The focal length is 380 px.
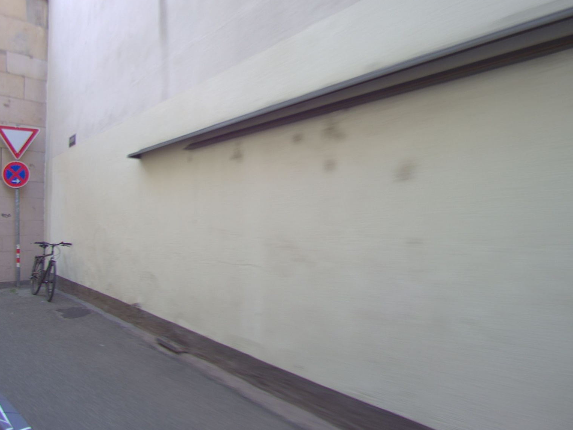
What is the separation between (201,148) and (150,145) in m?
1.18

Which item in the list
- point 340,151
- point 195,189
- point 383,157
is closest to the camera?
point 383,157

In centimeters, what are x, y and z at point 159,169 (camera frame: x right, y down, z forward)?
(-156, -55, 462)

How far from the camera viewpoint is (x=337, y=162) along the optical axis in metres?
2.65

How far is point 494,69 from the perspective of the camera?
1.90m

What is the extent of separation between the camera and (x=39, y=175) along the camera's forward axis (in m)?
10.1

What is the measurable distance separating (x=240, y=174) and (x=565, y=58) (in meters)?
2.45

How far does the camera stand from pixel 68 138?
25.4ft

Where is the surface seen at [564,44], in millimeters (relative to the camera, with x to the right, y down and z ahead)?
(1282, -764, 1707)

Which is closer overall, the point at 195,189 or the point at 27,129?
the point at 195,189

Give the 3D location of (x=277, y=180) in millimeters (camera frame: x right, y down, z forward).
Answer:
(-74, -281, 3103)

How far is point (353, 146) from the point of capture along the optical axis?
2546mm

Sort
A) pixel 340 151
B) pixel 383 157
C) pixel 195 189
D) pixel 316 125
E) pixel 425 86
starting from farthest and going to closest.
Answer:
pixel 195 189 → pixel 316 125 → pixel 340 151 → pixel 383 157 → pixel 425 86

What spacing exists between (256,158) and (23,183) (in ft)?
25.5

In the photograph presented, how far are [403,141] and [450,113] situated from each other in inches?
12.2

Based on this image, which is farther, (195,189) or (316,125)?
(195,189)

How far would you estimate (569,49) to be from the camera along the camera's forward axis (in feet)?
5.47

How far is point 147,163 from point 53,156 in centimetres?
525

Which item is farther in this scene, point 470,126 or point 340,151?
point 340,151

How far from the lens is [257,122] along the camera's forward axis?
10.6ft

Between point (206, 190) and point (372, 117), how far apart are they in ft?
6.58

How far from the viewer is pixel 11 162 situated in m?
8.54

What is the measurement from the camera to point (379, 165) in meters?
2.40
